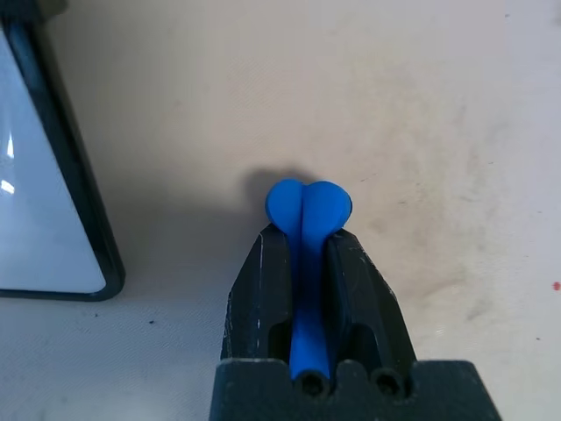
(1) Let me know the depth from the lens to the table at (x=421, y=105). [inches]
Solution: Roughly 5.0 in.
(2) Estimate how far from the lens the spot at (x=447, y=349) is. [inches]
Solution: Roughly 5.6 in.
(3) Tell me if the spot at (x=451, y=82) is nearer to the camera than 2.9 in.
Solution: Nope.
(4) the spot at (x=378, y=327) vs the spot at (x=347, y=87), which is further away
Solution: The spot at (x=347, y=87).
